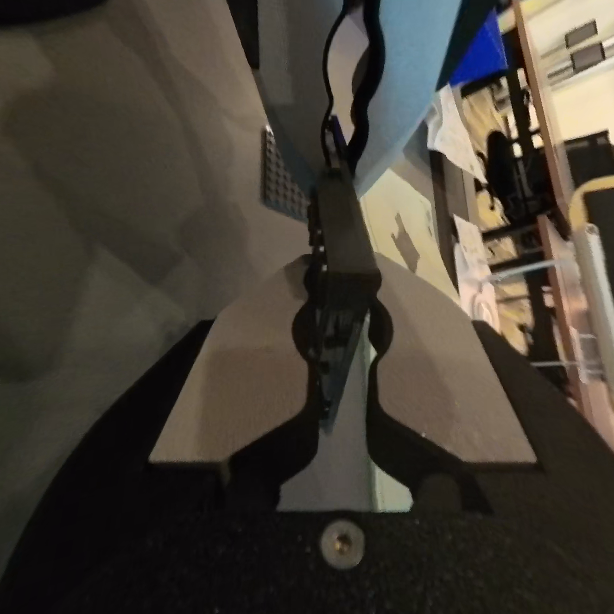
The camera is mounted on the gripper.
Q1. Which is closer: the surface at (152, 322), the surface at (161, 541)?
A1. surface at (161, 541)

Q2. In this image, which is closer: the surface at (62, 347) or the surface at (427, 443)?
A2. surface at (427, 443)

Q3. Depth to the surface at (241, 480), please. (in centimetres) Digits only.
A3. 6.4

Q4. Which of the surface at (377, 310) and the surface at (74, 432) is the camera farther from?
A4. surface at (74, 432)

